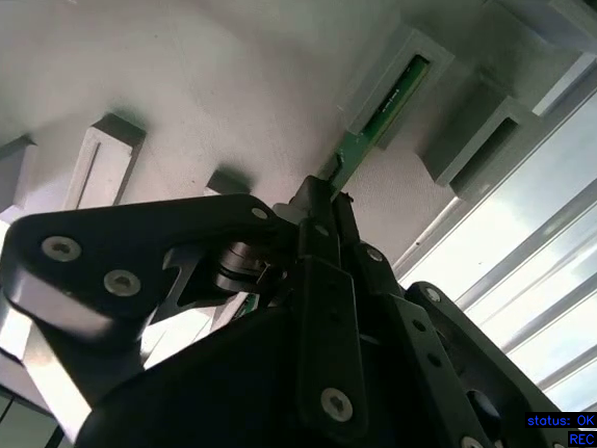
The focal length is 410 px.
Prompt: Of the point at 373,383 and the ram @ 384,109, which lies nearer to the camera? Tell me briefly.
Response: The point at 373,383.

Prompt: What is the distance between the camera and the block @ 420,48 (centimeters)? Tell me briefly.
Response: Maybe 12.1 cm.

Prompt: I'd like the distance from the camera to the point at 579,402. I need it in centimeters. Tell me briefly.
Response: 24.1 cm, roughly.

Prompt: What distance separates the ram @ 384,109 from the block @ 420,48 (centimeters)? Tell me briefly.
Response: 2.2 cm or so.

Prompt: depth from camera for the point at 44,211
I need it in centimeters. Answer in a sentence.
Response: It's roughly 18.1 cm from the lens.

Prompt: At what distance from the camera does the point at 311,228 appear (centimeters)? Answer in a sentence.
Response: The point at 311,228 sits about 12.4 cm away.

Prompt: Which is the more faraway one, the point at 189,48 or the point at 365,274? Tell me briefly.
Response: Looks like the point at 189,48.

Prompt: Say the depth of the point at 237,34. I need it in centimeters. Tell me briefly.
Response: 14.1 cm or so.

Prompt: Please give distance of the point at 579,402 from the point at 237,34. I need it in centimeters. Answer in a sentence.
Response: I'd say 27.1 cm.

